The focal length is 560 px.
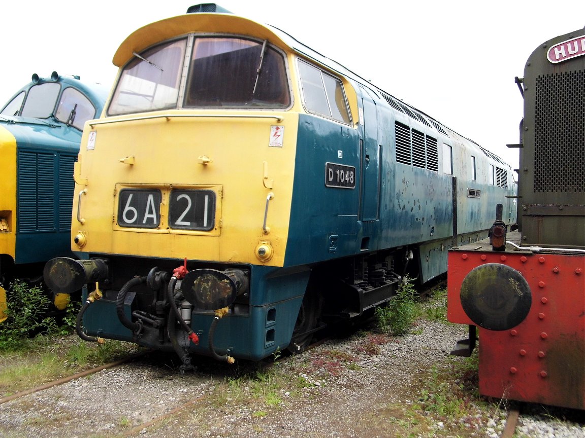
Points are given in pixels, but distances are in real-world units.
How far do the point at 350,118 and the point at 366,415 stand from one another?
2838mm

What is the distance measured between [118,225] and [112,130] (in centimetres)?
88

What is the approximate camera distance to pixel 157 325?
15.3ft

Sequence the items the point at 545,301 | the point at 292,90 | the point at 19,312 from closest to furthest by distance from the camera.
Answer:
the point at 545,301 < the point at 292,90 < the point at 19,312

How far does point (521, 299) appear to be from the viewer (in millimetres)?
3650

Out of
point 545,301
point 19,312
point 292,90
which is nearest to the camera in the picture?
point 545,301

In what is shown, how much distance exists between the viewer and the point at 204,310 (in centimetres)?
460

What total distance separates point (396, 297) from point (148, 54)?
401 cm

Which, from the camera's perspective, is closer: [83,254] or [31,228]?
[83,254]

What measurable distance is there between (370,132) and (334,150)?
3.35 ft

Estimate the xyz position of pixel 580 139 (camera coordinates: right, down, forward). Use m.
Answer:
(2.25, -0.63, 4.34)

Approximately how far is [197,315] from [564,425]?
2836 millimetres

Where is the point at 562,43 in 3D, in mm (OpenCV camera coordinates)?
(2134, -1385, 4383)

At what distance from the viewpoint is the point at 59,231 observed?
6.56 meters

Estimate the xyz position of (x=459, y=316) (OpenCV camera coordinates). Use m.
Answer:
(1.27, 0.74, 4.23)

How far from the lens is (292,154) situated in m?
4.35

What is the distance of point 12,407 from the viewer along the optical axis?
4039mm

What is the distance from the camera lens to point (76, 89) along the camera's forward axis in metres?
7.25

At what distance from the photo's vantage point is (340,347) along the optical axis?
6.00 meters

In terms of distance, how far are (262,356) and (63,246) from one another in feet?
11.0

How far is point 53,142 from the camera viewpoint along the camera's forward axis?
651cm

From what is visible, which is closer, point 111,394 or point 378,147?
point 111,394

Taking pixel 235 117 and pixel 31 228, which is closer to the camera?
pixel 235 117
